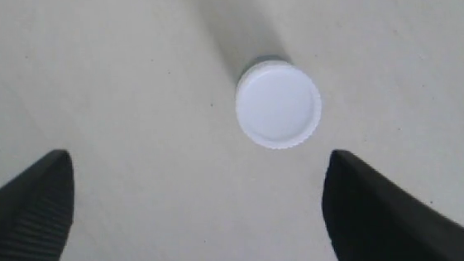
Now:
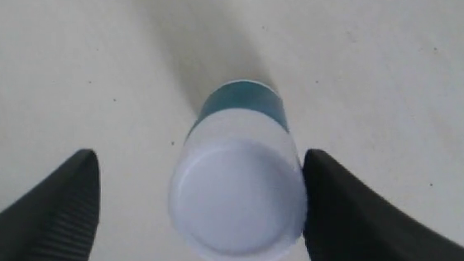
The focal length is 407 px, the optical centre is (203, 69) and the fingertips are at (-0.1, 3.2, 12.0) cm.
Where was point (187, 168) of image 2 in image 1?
[247, 85]
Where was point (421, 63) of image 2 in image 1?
[386, 41]
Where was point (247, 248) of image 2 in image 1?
[285, 134]
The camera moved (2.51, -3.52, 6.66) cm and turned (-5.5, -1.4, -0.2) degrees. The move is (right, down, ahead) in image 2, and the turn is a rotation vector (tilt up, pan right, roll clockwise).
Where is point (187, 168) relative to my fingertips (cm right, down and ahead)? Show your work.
Same point in image 1: (247, 85)
Lens distortion: small
Corrected for the turn = (247, 85) rotated by (5.5, 1.4, 0.2) degrees = (257, 46)
Parallax in y = 46 - 168 = -122 px
Pixels from centre = 46 - 69 = -23 px
Depth = (focal length × move down - pixels from centre × move ahead) / parallax = (407 × (-3.52) - (-23) × 6.66) / (-122) = (-1432.64 - (-153.18)) / (-122) = -1279.46 / (-122) = 10.5 cm
Right of the camera = (x - centre x) × depth / focal length = (187 - 203) × 10.5 / 407 = -0.4 cm
Down from the camera = (y - centre y) × depth / focal length = (168 - 69) × 10.5 / 407 = 2.6 cm
From the fingertips = (right, down, depth) - fingertips = (-0.4, 2.6, 10.5) - (-0.1, 3.2, 12.0) = (-0.3, -0.6, -1.5) cm
Is that point where the fingertips would close? maybe
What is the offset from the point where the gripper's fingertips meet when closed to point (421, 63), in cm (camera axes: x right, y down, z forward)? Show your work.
Same point in image 1: (386, 41)
Lens distortion: small
Corrected for the turn = (386, 41) rotated by (5.5, 1.4, 0.2) degrees = (400, 1)
Parallax in y = 1 - 63 = -62 px
Pixels from centre = 1 - 69 = -68 px
Depth = (focal length × move down - pixels from centre × move ahead) / parallax = (407 × (-3.52) - (-68) × 6.66) / (-62) = (-1432.64 - (-452.88)) / (-62) = -979.76 / (-62) = 15.8 cm
Right of the camera = (x - centre x) × depth / focal length = (421 - 203) × 15.8 / 407 = 8.5 cm
Down from the camera = (y - centre y) × depth / focal length = (63 - 69) × 15.8 / 407 = -0.2 cm
From the fingertips = (right, down, depth) - fingertips = (8.5, -0.2, 15.8) - (-0.1, 3.2, 12.0) = (8.6, -3.4, 3.8) cm
Is that point where the fingertips would close? no
